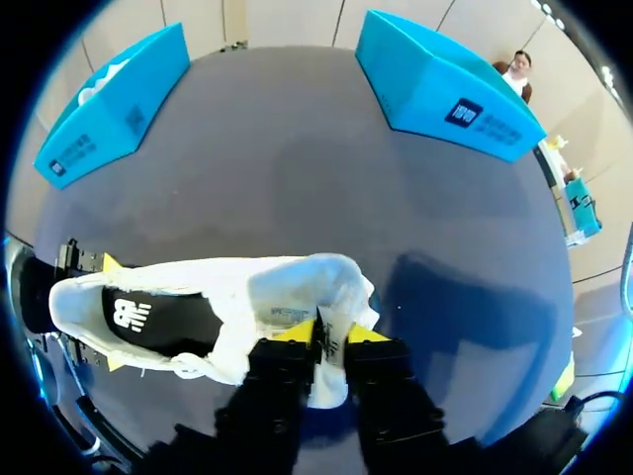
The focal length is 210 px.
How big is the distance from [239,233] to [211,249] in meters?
0.035

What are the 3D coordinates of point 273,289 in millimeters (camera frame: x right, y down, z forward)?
(-42, 34, 146)

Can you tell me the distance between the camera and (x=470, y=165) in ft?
0.948

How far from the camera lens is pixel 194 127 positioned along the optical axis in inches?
8.75

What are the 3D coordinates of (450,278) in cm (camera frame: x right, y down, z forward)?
(14.5, 4.3, 22.1)

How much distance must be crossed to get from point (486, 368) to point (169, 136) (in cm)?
57.8

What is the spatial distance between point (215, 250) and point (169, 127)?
0.239 m

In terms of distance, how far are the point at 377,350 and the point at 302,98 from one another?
1.095ft

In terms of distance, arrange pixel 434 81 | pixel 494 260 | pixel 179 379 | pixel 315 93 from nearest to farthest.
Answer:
1. pixel 179 379
2. pixel 434 81
3. pixel 494 260
4. pixel 315 93

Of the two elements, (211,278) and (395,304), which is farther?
(395,304)

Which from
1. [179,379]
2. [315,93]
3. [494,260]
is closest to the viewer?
[179,379]

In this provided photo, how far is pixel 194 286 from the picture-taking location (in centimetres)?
15.3

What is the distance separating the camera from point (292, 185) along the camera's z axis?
0.219m

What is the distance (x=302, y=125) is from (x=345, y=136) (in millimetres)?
61

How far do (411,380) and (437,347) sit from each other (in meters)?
0.169

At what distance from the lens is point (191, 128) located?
0.726 ft

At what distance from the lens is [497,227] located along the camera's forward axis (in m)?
0.262

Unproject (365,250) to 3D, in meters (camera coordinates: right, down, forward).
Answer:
(0.036, 0.008, 0.212)

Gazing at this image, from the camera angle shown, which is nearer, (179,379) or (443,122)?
(179,379)

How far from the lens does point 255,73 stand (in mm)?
273

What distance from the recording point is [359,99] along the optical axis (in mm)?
285

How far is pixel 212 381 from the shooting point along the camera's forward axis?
14.9 centimetres
